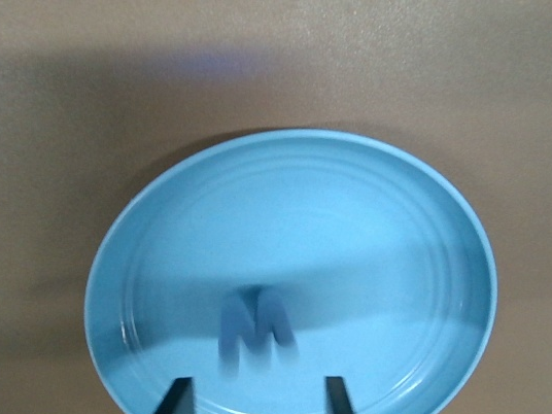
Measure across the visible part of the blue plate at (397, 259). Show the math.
Actual size ≈ 19.2 cm
Opposite edges: (96, 371), (482, 226)
Size in pixels = √((482 − 96)² + (371 − 226)²) = 412 px
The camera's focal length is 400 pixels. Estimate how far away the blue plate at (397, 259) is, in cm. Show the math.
Depth = focal length × actual size / size in pixels = 400 × 19.2 / 412 = 18.6 cm
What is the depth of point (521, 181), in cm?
19.5
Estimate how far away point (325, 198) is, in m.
0.183
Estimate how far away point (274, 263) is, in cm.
19.6
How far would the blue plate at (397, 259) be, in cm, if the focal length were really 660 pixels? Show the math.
Depth = focal length × actual size / size in pixels = 660 × 19.2 / 412 = 30.8 cm
